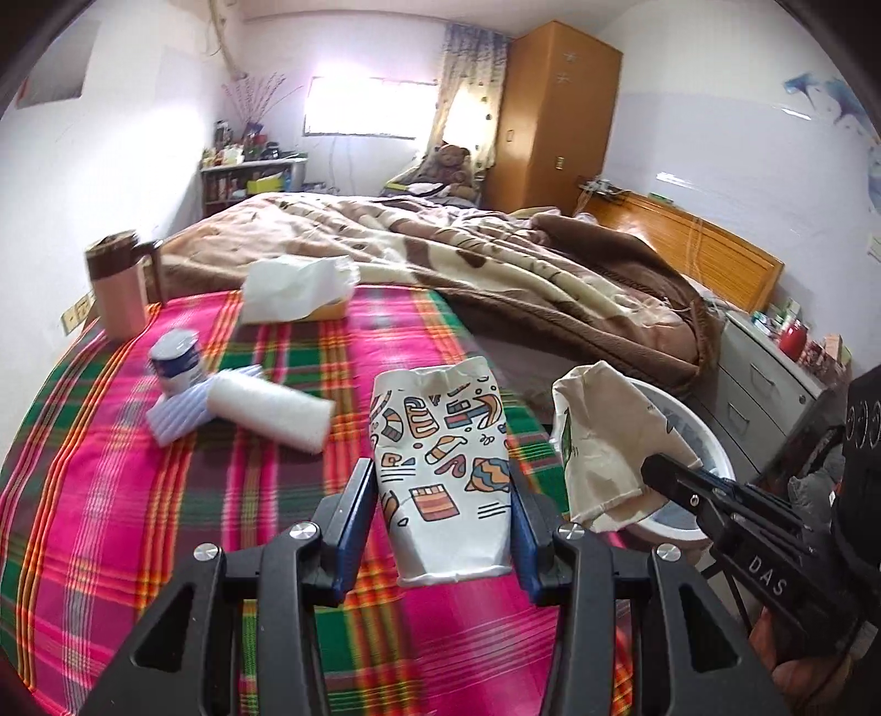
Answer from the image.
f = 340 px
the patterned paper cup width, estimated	43 mm.
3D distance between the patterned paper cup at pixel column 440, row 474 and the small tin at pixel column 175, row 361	246 mm.
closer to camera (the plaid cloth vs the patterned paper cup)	The patterned paper cup.
